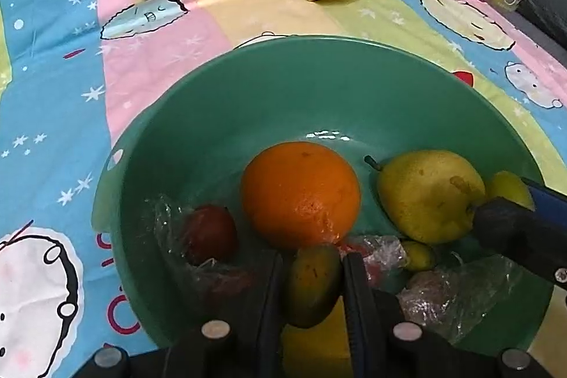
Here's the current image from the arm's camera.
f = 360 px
Of the two objects, the yellow pear and the dark red fruit seen at (212, 233), the one with the shorter real length is the dark red fruit.
Since the small green-orange mango won't move, the yellow pear must go to the left in the image to meet it.
Left/right direction to push the yellow fruit seen at (316, 354) to the yellow pear: right.
To place the dark red fruit seen at (212, 233) at the small green-orange mango, the robot would have to move it horizontally to the right in the image.
If the green bowl seen at (177, 142) were picked up and set down at the small green-orange mango, it would have traveled across the image to the right.
For the yellow pear versus the small green-orange mango in the camera frame, the vertical direction is up.
Sliding the dark red fruit seen at (212, 233) over to the yellow fruit seen at (316, 354) would move it in the image in this vertical direction: down.
toward the yellow pear, the camera-relative depth direction for the small green-orange mango: farther
